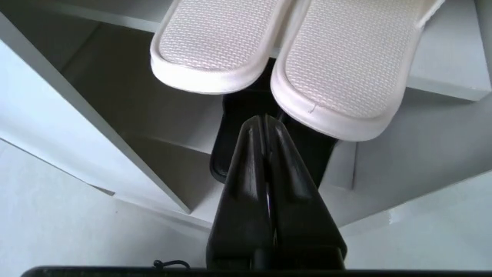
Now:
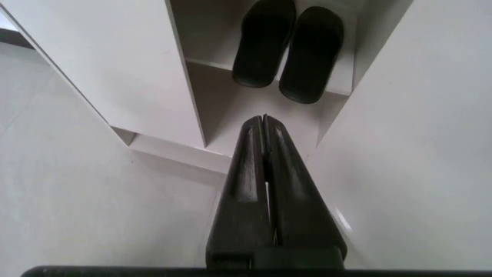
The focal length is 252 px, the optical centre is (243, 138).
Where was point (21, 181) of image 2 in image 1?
out of view
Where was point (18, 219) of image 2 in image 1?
out of view
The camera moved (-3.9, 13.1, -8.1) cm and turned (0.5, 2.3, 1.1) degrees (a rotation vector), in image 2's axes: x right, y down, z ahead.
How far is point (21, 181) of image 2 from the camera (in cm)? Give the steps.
Match in image 1: out of view, so can't triangulate
Depth: about 75.0 cm
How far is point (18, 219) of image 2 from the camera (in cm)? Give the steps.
Match in image 1: out of view, so can't triangulate
Depth: about 71.7 cm
